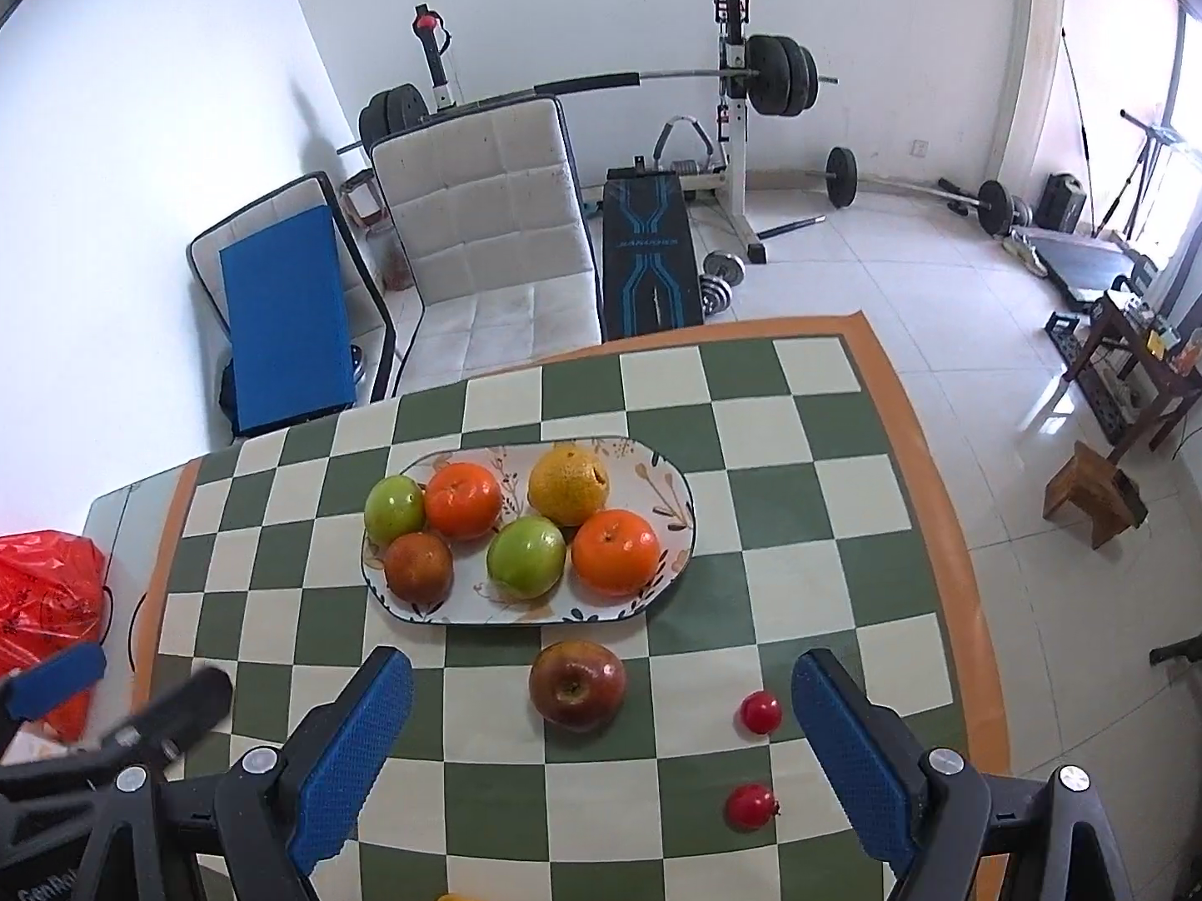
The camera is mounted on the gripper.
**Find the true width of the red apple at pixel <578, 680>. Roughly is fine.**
62mm

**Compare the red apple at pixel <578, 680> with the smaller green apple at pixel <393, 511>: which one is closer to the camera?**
the red apple

